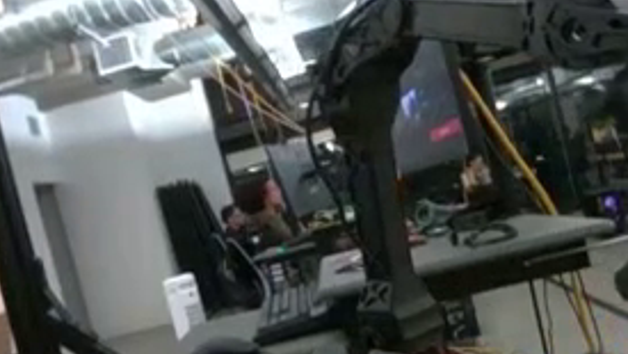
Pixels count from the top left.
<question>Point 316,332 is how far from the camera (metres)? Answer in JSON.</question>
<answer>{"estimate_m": 1.145}</answer>
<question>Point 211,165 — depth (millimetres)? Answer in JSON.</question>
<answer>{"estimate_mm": 5023}</answer>
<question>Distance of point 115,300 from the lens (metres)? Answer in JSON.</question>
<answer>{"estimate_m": 4.922}</answer>
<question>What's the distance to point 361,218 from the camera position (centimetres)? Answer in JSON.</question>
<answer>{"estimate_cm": 74.1}</answer>
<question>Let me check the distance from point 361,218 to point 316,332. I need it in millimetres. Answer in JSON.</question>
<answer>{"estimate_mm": 454}</answer>
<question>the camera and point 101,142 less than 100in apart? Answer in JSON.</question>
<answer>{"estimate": false}</answer>
